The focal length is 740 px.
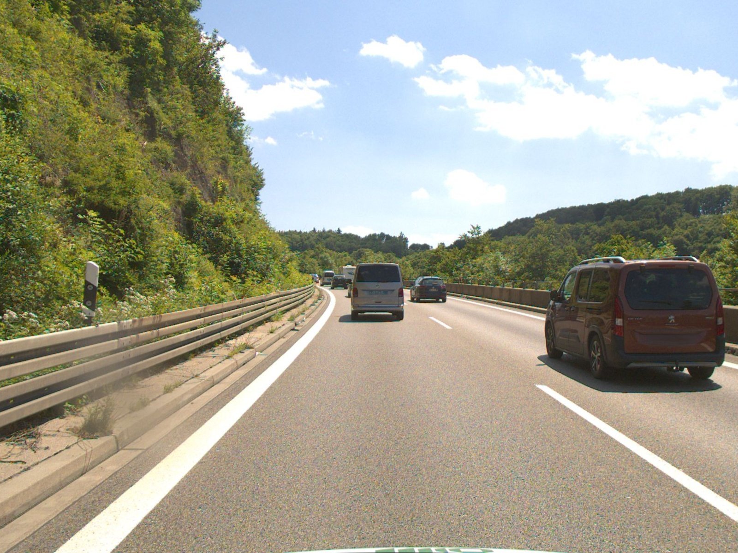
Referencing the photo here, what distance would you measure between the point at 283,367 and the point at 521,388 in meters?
4.33

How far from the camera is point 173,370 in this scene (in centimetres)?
1079

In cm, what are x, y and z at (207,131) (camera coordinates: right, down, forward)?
(-915, -788, 4262)

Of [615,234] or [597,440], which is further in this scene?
[615,234]

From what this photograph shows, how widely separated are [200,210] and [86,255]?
1930 cm

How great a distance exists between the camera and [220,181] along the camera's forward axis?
1642 inches

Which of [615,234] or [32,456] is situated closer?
[32,456]

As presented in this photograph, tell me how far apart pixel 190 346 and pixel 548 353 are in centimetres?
719

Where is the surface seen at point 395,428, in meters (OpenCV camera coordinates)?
(0.27, 1.48, 7.63)

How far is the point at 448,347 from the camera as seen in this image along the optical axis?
16230 mm

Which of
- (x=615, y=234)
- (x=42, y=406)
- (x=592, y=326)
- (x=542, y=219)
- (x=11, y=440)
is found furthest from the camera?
(x=542, y=219)

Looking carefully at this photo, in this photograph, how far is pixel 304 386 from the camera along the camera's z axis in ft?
34.3

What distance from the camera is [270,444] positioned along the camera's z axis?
22.7ft

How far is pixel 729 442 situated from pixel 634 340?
3.27 m

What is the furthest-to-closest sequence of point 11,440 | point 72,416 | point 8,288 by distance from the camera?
point 8,288, point 72,416, point 11,440

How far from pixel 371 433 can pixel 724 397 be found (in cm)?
520

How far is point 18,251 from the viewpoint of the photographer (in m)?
11.6

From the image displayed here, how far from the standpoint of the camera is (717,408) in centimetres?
875

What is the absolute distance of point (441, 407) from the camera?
8725 millimetres

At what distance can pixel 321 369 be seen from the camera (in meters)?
12.4

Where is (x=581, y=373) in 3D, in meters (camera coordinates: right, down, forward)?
(3.40, 1.48, 11.81)

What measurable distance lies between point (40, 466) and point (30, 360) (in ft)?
4.20

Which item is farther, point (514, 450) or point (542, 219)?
point (542, 219)
